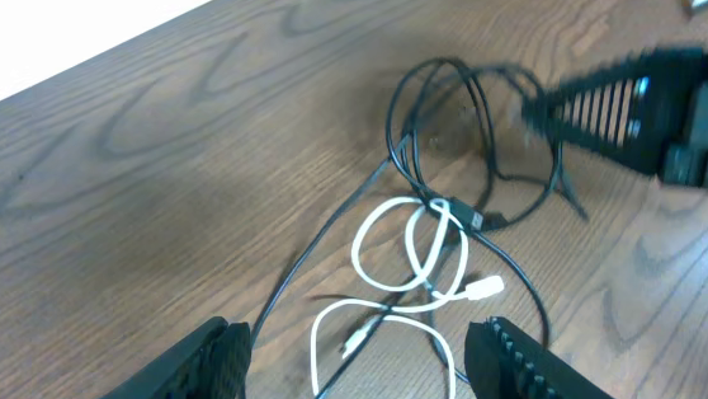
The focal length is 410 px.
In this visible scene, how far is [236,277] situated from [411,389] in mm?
171

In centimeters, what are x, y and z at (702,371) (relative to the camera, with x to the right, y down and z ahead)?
(32.6, 16.1, 37.9)

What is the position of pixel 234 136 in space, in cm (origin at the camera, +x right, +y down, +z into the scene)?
(-11.8, -6.2, 40.8)

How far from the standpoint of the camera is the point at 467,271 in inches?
15.22

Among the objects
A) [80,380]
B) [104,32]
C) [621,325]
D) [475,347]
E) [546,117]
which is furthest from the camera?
[104,32]

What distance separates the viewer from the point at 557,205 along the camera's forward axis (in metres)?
0.433

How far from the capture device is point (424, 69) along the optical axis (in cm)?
48.7

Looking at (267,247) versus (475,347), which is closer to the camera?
(475,347)

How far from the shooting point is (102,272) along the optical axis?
0.336 metres

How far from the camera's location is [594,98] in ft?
0.763

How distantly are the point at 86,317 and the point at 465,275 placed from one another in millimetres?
318

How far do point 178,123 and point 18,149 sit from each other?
5.36 inches

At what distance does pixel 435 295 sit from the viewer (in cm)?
37.0

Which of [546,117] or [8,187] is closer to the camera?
[546,117]

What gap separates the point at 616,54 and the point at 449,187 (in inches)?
13.78

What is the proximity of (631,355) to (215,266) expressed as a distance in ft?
1.262

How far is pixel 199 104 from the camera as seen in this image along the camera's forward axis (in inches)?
16.45

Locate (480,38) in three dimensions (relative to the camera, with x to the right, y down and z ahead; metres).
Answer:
(0.163, -0.207, 0.525)

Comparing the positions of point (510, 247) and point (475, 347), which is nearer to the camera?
point (475, 347)

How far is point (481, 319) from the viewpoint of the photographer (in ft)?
1.208

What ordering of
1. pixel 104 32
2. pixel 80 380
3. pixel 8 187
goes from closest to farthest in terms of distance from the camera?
pixel 80 380 → pixel 8 187 → pixel 104 32

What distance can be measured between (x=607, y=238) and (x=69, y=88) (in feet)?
1.852

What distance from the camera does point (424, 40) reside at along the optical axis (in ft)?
1.667
